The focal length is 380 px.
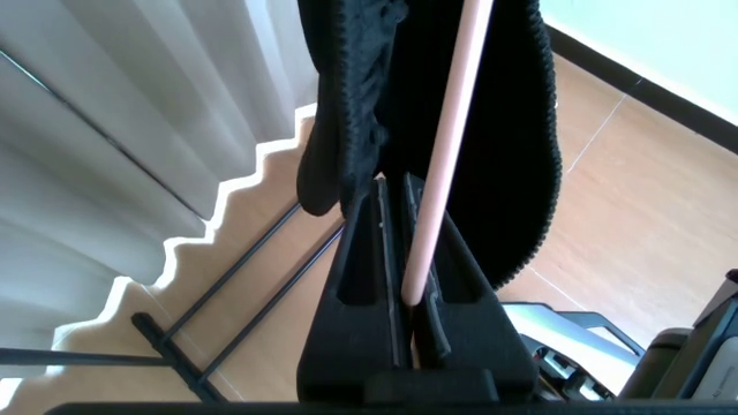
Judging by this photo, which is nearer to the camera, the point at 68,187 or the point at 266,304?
the point at 68,187

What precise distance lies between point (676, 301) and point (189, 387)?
1.41 m

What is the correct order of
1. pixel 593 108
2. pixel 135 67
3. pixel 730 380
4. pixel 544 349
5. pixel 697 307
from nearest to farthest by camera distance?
pixel 730 380 → pixel 135 67 → pixel 544 349 → pixel 697 307 → pixel 593 108

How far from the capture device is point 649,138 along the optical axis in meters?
1.31

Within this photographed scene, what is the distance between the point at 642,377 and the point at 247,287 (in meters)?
1.01

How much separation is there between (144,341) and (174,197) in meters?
0.45

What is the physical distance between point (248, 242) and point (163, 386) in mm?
466

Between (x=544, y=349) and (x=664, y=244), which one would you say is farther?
(x=664, y=244)

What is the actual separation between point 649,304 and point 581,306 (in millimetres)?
199

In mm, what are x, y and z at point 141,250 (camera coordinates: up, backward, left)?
(-122, -1036, 620)

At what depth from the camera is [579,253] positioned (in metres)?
1.16

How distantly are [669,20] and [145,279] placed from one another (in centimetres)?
180.3

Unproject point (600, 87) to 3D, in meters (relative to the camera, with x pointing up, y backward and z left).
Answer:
(0.460, -1.420, -0.902)

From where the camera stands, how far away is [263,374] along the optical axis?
1.05 meters

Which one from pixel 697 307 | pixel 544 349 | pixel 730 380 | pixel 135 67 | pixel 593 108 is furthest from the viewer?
pixel 593 108

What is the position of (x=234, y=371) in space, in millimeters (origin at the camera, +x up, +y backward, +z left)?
(-467, -1055, 368)

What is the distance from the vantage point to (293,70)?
1131 millimetres

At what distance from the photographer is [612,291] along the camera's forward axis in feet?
3.62

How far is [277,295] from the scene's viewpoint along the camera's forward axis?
1126 mm

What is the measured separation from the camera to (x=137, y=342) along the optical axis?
42.64 inches

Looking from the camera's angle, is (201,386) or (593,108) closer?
(201,386)

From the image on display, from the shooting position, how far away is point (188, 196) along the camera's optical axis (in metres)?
1.03

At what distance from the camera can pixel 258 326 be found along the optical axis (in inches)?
43.39
